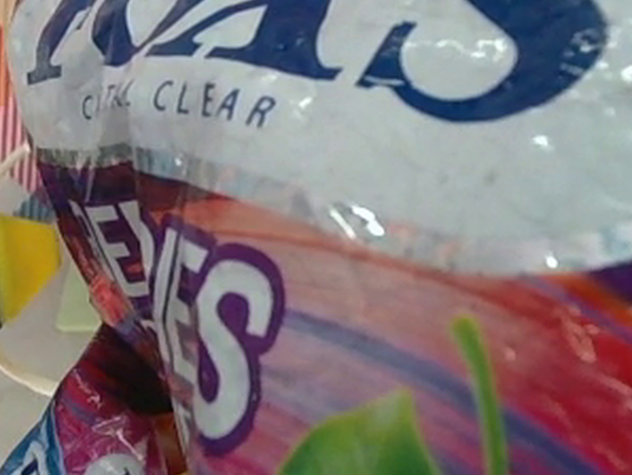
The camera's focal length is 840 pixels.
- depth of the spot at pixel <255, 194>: 2.5 inches
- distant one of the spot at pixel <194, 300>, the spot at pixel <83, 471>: the spot at pixel <83, 471>
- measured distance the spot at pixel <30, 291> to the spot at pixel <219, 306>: 8.5 inches
